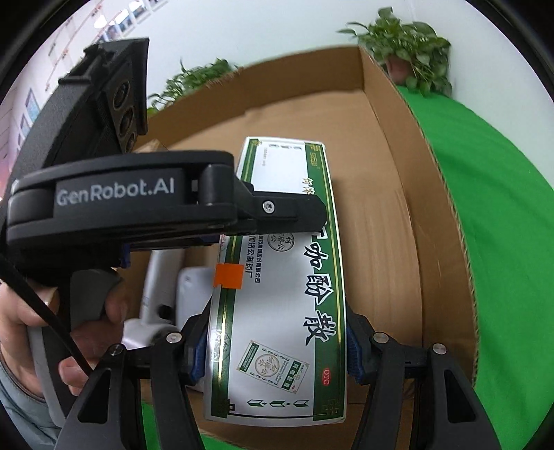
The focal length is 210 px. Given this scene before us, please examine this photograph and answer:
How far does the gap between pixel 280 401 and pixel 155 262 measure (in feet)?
0.57

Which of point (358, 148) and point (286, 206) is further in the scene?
point (358, 148)

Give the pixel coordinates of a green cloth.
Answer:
(485, 225)

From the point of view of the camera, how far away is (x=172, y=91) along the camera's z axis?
0.73m

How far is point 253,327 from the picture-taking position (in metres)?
0.09

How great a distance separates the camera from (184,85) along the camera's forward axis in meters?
0.70

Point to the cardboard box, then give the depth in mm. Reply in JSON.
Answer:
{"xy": [398, 215], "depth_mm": 152}

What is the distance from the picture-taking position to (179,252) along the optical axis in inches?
8.10

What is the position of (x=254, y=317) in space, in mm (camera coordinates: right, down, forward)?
(-10, 34, 90)

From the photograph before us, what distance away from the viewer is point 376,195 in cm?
16.5

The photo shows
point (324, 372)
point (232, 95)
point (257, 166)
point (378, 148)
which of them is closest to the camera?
point (324, 372)

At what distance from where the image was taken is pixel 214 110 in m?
0.25

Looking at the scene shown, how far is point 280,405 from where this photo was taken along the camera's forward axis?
7.0cm

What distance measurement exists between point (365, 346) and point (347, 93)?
277mm

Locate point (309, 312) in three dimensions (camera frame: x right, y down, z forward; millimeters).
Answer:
(15, 32, 92)

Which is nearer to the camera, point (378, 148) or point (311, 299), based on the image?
point (311, 299)

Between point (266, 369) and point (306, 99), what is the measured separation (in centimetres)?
28.8

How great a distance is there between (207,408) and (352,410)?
0.346 ft

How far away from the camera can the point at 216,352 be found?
82 millimetres
